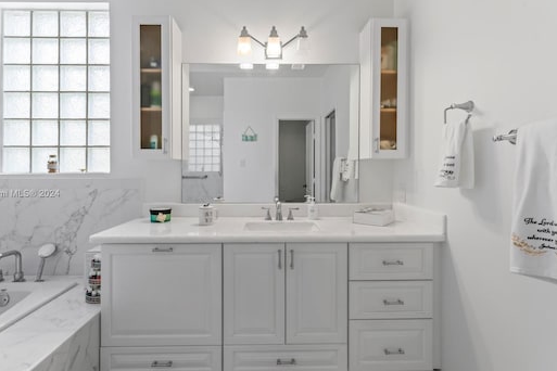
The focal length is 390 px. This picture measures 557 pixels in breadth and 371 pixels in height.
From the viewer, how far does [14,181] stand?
2634 millimetres

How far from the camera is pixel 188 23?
8.79ft

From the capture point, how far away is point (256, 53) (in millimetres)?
2697

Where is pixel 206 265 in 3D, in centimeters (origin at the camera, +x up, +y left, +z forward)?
(-40, 36, 198)

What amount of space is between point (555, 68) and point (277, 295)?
4.82 ft

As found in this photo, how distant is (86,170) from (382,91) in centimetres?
211

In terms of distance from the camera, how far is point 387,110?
250 cm

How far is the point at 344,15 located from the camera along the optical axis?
8.97ft

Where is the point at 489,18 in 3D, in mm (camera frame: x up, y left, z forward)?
(692, -874, 1678)

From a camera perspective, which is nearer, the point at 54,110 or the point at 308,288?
the point at 308,288

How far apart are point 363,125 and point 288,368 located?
1561mm

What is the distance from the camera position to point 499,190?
1.60m

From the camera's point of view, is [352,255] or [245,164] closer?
[352,255]

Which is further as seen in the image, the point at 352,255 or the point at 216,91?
the point at 216,91

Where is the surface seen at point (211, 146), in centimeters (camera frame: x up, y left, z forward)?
(26, 46, 267)

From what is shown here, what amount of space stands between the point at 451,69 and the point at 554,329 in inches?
49.0

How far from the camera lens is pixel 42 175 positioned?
2655mm

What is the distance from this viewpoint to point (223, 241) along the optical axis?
1.97 metres

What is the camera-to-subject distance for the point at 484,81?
5.59 feet

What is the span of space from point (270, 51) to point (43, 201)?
6.02 feet

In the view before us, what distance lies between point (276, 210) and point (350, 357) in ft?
3.37
